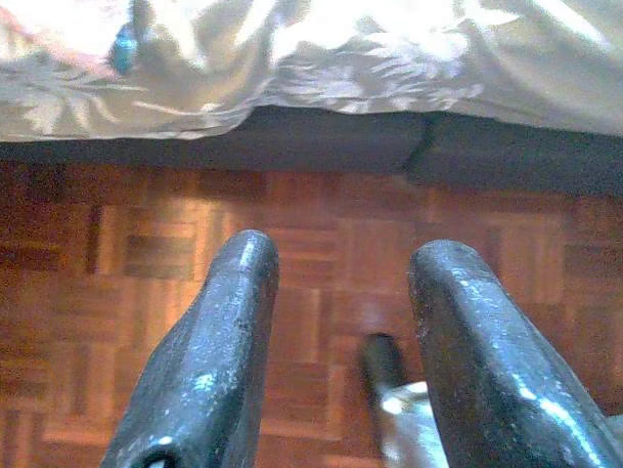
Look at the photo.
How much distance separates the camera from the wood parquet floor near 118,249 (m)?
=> 0.798 metres
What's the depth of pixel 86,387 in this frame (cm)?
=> 80.4 centimetres
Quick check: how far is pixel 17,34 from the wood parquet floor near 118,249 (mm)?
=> 534 millimetres
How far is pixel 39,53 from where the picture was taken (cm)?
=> 32.8 centimetres
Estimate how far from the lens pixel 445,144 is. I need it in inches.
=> 19.6 inches
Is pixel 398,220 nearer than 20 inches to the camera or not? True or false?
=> false
